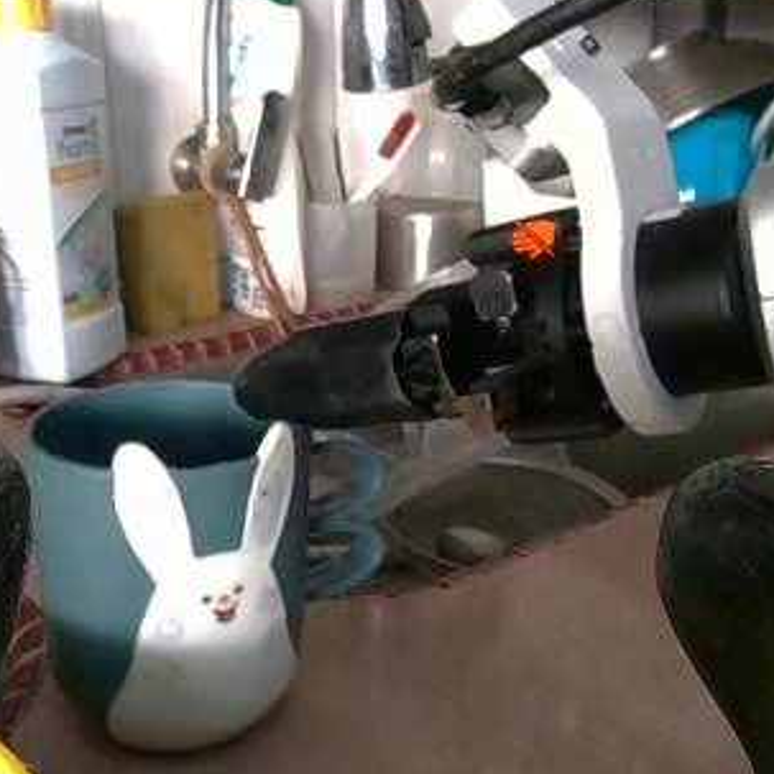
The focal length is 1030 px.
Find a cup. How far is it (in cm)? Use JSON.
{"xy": [180, 517], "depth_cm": 27.3}
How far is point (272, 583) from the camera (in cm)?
29.2
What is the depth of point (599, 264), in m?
0.251
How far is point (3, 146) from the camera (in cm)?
58.9
